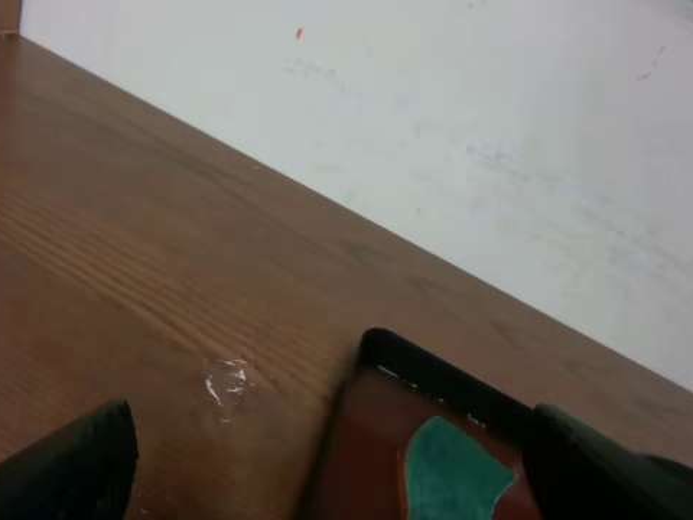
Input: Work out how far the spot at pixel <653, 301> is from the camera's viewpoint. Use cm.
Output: About 60.9 cm.
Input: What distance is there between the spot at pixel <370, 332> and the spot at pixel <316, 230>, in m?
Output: About 0.196 m.
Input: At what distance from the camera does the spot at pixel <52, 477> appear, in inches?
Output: About 2.6 in.
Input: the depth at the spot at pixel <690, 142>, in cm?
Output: About 51.6 cm.
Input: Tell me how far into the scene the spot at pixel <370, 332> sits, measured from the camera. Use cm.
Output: About 37.2 cm.
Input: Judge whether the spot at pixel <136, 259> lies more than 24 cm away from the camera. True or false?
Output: True.
